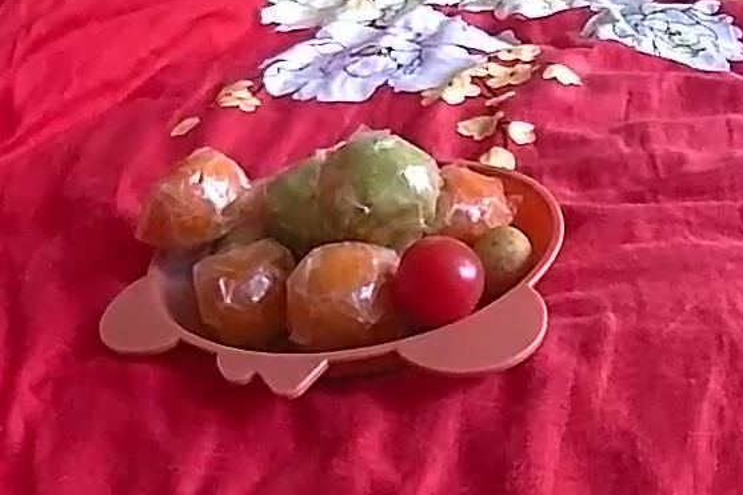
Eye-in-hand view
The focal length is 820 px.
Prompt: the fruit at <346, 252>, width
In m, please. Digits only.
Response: 0.034

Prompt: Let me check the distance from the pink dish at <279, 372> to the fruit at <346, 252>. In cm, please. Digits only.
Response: 4.4

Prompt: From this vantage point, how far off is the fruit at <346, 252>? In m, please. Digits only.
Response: 0.256

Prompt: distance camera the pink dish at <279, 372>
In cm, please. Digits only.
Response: 24.0

